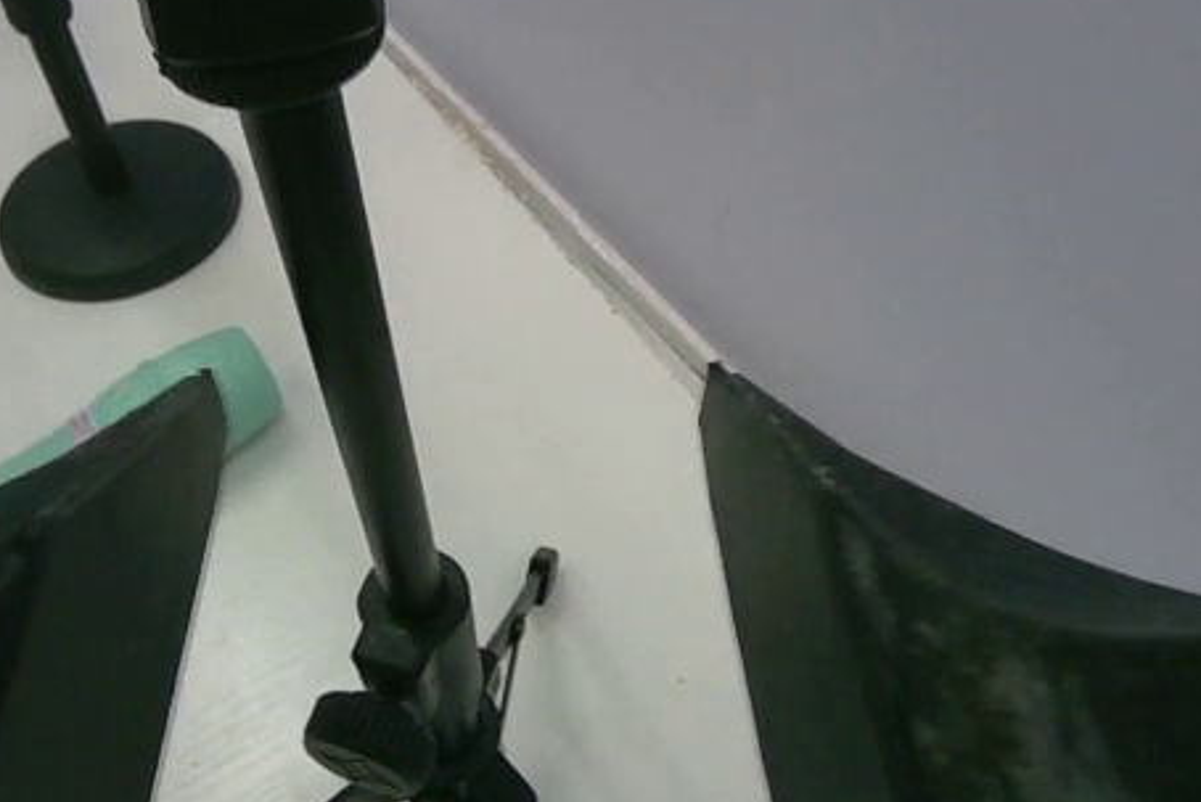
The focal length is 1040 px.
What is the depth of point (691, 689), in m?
0.33
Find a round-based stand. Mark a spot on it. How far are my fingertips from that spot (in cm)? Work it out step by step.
Where the fingertips would meet: pixel (462, 400), depth ≈ 14.9 cm
Round-based stand: pixel (83, 244), depth ≈ 45.4 cm
Ahead = object depth - fingertip depth = 45.4 - 14.9 = 30.5 cm
Right of the fingertips ≈ -17.9 cm
Down from the fingertips ≈ -2.7 cm
Total distance = sqrt(ahead^2 + right^2 + down^2) = sqrt(30.5^2 + (-17.9)^2 + (-2.7)^2) = 35.5 cm
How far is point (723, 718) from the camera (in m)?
0.32
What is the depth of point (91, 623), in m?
0.10
